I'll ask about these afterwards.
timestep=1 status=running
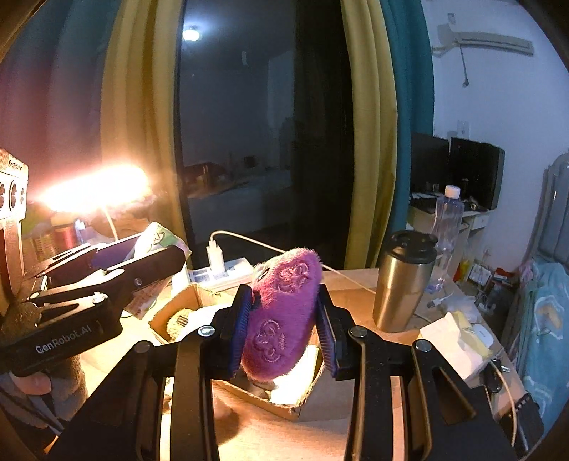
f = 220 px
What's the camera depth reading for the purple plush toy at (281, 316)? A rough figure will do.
10 cm
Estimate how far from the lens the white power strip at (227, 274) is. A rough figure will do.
47 cm
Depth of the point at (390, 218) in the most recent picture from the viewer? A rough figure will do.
92 cm
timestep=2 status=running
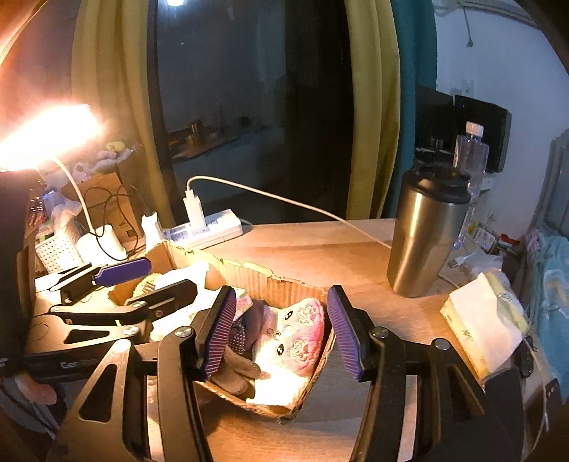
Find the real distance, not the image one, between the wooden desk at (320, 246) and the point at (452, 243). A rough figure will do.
22 cm
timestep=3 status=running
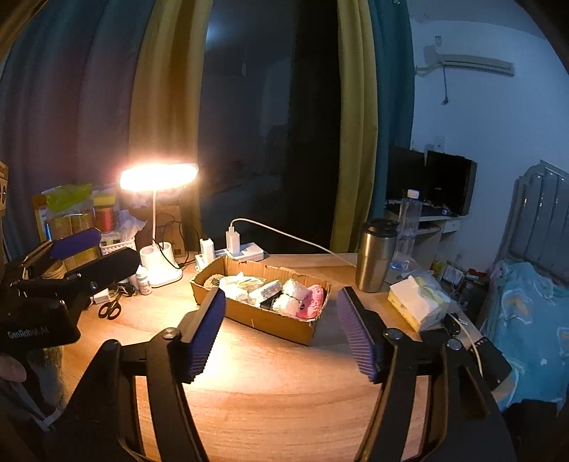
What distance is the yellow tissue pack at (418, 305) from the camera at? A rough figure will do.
35 cm
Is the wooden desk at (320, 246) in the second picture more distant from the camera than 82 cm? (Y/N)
N
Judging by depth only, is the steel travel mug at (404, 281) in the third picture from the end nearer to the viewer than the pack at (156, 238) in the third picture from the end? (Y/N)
N
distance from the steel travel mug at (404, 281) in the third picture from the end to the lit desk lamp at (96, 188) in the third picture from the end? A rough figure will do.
45 cm
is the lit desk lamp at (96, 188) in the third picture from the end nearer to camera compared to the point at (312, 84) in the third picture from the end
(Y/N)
Y
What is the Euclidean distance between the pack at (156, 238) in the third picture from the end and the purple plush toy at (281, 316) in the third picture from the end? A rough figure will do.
10 cm
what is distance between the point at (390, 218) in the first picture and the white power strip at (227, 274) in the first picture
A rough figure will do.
77 cm
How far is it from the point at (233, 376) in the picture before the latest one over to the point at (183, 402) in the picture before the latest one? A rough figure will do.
17 cm
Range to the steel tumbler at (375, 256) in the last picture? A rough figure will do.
44 cm
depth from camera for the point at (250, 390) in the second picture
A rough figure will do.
18 cm
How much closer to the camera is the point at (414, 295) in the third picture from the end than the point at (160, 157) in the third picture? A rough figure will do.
32 cm
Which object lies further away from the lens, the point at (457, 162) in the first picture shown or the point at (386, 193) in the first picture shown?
the point at (457, 162) in the first picture shown
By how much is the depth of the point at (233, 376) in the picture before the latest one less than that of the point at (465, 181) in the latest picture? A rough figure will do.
100 cm
